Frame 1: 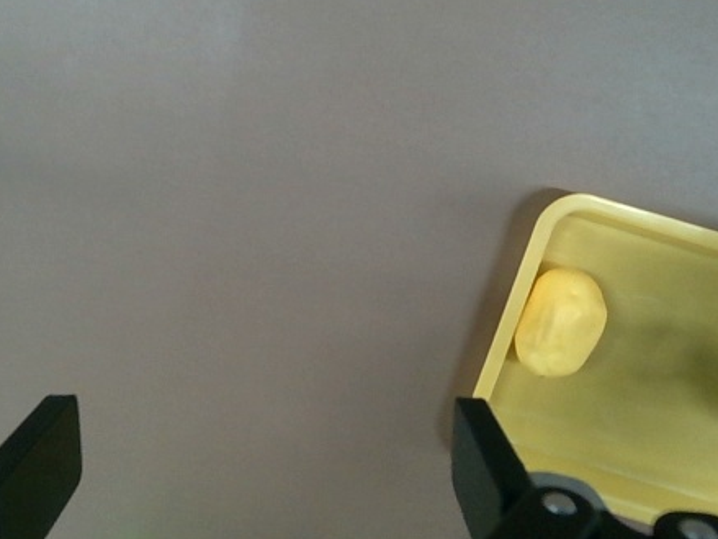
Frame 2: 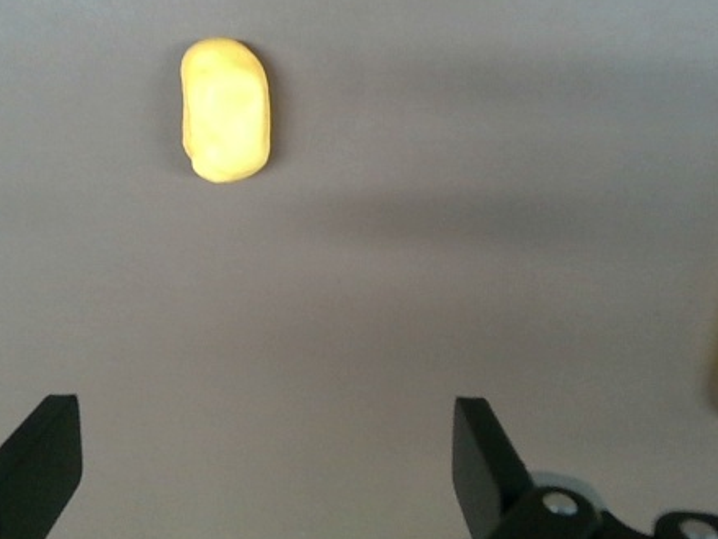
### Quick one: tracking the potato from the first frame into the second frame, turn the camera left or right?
left

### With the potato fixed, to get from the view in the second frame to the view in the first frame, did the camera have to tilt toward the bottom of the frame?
no

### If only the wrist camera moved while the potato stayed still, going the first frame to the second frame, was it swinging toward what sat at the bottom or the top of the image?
the bottom

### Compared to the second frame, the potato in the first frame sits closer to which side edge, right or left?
right

